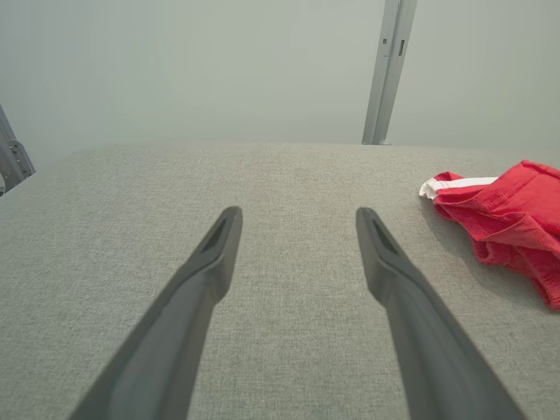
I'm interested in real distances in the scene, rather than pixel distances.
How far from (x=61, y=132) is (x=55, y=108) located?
2.62 inches

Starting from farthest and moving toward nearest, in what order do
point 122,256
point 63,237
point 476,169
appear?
1. point 476,169
2. point 63,237
3. point 122,256

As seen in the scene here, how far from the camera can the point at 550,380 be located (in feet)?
0.563

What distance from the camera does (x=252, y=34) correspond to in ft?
2.116

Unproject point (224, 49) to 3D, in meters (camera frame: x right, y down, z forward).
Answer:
(-0.131, -0.386, 0.665)

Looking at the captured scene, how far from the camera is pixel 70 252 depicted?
25.7 cm

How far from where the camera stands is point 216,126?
0.776m

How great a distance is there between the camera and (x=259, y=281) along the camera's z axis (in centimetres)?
23.0

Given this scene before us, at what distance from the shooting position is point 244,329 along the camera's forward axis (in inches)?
7.89

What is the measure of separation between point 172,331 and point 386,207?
278mm

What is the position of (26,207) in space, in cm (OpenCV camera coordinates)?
(-28.7, -0.2, 32.0)

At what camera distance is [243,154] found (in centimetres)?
42.0

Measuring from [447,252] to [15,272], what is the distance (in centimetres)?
37.7

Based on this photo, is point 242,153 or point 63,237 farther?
point 242,153

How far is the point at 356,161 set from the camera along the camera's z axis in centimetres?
39.9

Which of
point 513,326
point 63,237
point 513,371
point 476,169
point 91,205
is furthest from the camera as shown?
point 476,169

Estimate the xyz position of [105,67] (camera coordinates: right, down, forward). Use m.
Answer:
(-0.429, -0.351, 0.688)

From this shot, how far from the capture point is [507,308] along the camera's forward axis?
20.7 cm

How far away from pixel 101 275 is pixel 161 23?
63.5 cm

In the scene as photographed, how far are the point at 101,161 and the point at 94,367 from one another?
0.320 m

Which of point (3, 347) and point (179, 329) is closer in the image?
point (179, 329)

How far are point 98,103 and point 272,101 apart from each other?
456 millimetres
